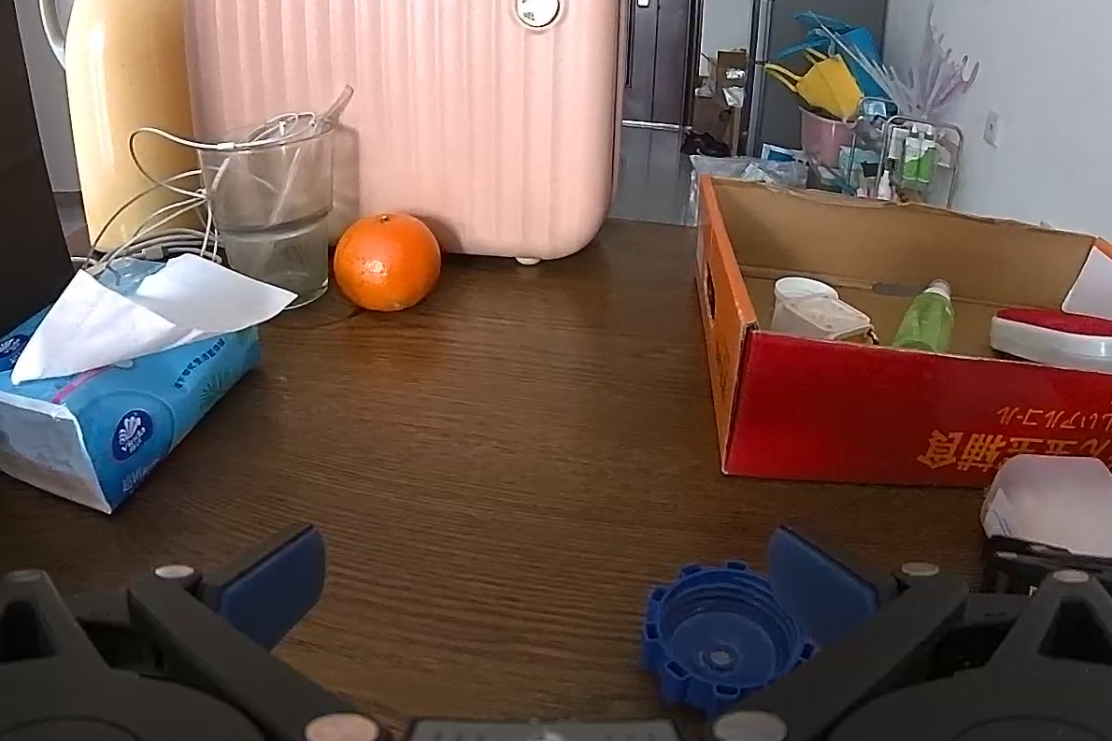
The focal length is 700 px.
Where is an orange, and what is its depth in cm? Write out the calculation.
Position in the image: (386, 263)
Edges: (334, 262), (441, 262)
Size in the image = 441 - 334 = 107 px
Actual size ≈ 6.4 cm
Distance from the camera = focal length * actual size / size in the image = 700 * 6.4 / 107 = 41.9 cm
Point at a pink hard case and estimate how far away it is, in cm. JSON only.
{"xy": [403, 80], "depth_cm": 41.0}
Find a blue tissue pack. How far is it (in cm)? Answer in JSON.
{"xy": [104, 398], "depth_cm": 24.2}
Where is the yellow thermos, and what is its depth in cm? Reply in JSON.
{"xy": [122, 52], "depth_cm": 42.7}
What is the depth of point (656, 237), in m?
0.53
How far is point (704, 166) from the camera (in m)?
2.68
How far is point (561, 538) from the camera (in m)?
0.26
